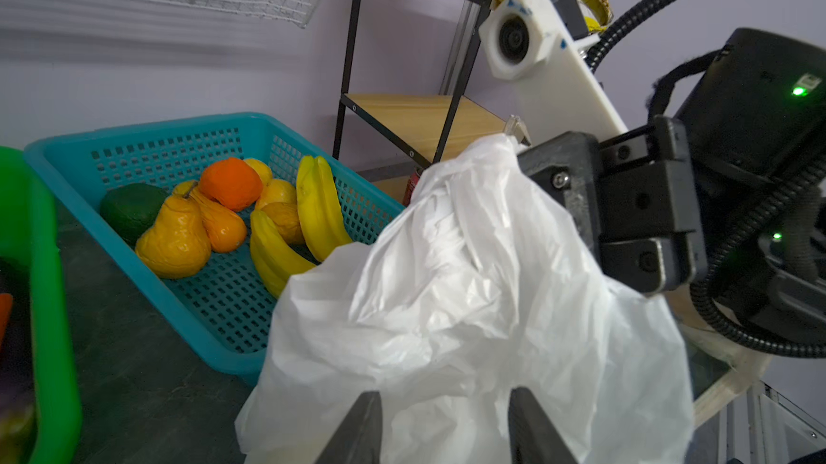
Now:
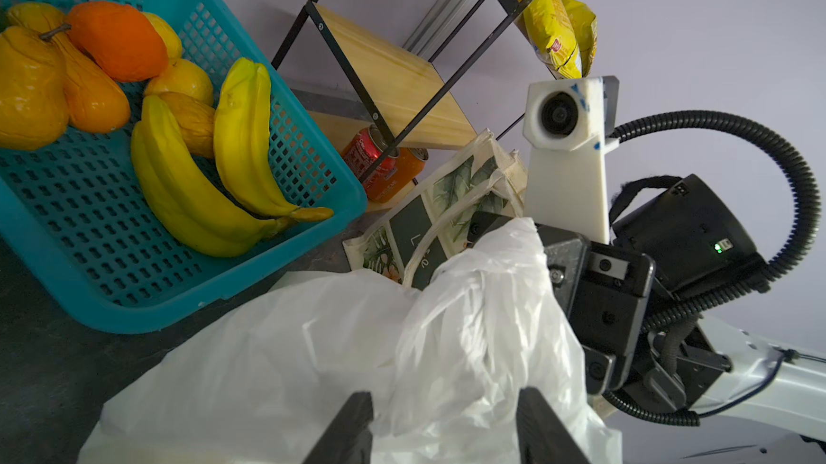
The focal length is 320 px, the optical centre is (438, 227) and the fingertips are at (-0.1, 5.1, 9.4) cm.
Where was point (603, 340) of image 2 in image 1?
[645, 227]
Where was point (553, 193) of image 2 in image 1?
[547, 114]
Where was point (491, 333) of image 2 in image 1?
[466, 230]
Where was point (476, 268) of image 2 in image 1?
[438, 177]
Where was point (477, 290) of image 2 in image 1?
[443, 195]
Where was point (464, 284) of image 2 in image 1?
[428, 194]
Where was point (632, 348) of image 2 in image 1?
[688, 225]
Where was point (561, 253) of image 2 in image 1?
[554, 153]
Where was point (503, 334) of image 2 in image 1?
[476, 225]
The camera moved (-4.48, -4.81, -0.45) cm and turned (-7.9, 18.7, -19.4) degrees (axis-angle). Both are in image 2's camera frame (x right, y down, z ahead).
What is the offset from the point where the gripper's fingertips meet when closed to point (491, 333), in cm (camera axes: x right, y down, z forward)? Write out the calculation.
Same point in image 1: (466, 230)
Lens distortion: small
Without the rotation = (466, 230) rotated by (7.9, -18.7, 19.4) degrees = (367, 177)
Parallax in y = 177 − 333 = -156 px
Pixels from centre = 177 − 227 = -50 px
Depth = (focal length × move down − pixels from centre × move ahead) ÷ parallax = (320 × (-4.81) − (-50) × (-0.45)) ÷ (-156) = (-1539.2 − 22.5) ÷ (-156) = -1561.7 ÷ (-156) = 10.0 cm
Right of the camera ≈ 1.7 cm
Down from the camera ≈ 3.1 cm
From the fingertips = (right, down, depth) − fingertips = (1.7, 3.1, 10.0) − (-0.1, 5.1, 9.4) = (1.8, -2.0, 0.6) cm
If I closed now, would that point be between the fingertips? maybe
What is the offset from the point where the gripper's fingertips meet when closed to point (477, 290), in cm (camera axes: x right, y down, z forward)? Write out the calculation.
Same point in image 1: (443, 195)
Lens distortion: small
Without the rotation = (443, 195) rotated by (7.9, -18.7, 19.4) degrees = (355, 133)
Parallax in y = 133 − 290 = -157 px
Pixels from centre = 133 − 227 = -94 px
Depth = (focal length × move down − pixels from centre × move ahead) ÷ parallax = (320 × (-4.81) − (-94) × (-0.45)) ÷ (-157) = (-1539.2 − 42.3) ÷ (-157) = -1581.5 ÷ (-157) = 10.1 cm
Right of the camera = (x − centre x) × depth ÷ focal length = (477 − 438) × 10.1 ÷ 320 = 1.2 cm
Down from the camera = (y − centre y) × depth ÷ focal length = (290 − 227) × 10.1 ÷ 320 = 2.0 cm
From the fingertips = (right, down, depth) − fingertips = (1.2, 2.0, 10.1) − (-0.1, 5.1, 9.4) = (1.3, -3.1, 0.7) cm
If I closed now, would that point be between the fingertips? no
